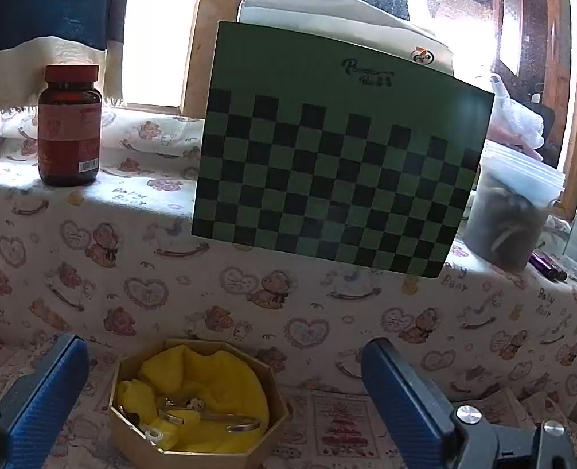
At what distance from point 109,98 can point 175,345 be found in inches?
8.95

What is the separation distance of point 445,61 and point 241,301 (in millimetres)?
236

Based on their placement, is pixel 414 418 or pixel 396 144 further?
pixel 396 144

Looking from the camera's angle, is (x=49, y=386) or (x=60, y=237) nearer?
(x=49, y=386)

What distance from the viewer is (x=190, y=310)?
0.27m

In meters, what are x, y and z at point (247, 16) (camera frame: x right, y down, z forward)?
(-0.020, -0.140, 0.195)

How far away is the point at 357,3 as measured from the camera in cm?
20.7

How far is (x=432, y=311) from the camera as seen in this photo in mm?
275

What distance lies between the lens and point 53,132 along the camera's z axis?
22.4 cm

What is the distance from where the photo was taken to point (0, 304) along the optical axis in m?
0.26

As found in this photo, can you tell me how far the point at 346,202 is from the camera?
0.21 meters

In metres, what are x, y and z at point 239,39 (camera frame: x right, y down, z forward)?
(-0.023, -0.106, 0.170)

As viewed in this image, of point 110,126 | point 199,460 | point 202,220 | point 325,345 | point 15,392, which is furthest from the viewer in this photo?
point 110,126

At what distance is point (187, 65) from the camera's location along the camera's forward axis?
1.135 ft

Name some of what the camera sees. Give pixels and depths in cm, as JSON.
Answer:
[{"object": "eight-sided cardboard box", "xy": [199, 459], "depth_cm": 16.8}]

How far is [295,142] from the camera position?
0.640 ft

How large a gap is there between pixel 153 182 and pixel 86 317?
0.14 m

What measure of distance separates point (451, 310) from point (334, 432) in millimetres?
141
